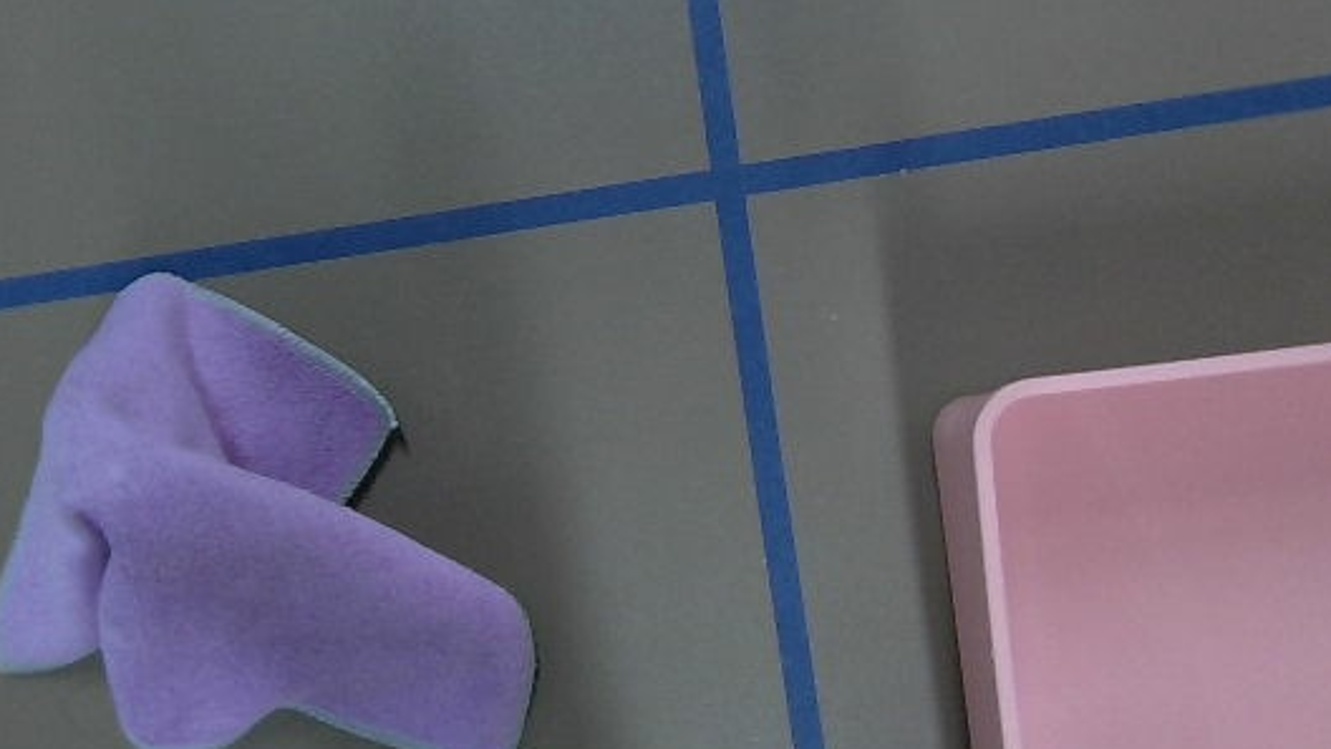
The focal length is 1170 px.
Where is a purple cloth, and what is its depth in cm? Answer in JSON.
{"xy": [187, 545], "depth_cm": 31.3}
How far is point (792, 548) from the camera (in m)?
0.383
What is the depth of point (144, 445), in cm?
30.9
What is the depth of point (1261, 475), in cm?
37.0
